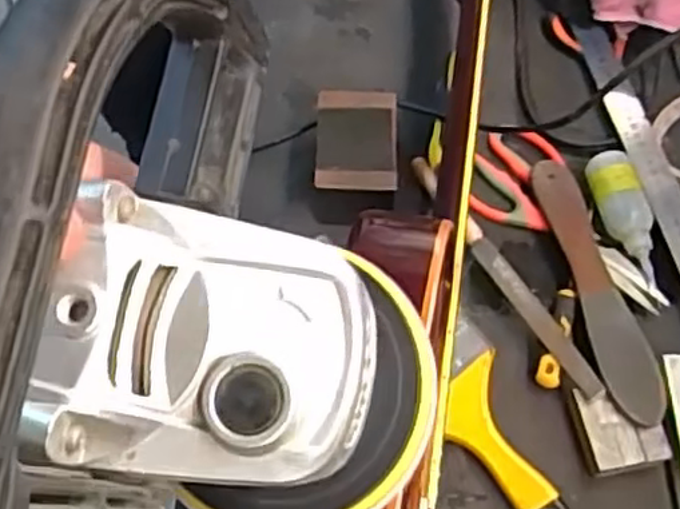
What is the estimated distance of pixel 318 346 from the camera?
0.265 metres

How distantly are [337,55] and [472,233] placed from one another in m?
0.234

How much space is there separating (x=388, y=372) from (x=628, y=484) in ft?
1.067

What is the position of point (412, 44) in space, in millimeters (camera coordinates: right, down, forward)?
(67, -196, 783)

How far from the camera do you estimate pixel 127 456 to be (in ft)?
0.819

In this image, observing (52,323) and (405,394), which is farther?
(405,394)

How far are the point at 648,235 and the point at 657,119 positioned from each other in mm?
124

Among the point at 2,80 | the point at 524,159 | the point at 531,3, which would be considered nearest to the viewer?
the point at 2,80

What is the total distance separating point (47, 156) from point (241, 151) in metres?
0.121

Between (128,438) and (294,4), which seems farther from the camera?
(294,4)

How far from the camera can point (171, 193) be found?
0.277 metres

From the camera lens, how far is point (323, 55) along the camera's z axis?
2.601 feet

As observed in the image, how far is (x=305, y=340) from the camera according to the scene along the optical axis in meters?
0.264

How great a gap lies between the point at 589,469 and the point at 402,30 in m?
0.431

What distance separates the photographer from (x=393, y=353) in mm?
352

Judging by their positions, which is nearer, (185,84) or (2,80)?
(2,80)

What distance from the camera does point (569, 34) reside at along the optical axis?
2.600 feet

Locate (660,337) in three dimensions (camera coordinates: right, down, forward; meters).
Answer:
(0.245, 0.063, 0.652)

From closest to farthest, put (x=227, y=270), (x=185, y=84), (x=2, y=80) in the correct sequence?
(x=2, y=80) < (x=227, y=270) < (x=185, y=84)

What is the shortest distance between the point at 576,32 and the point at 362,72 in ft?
0.671

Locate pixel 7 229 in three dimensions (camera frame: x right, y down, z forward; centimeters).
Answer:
(-7.2, -0.6, 18.2)

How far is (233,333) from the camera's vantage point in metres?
0.258

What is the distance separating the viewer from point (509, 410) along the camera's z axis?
632mm
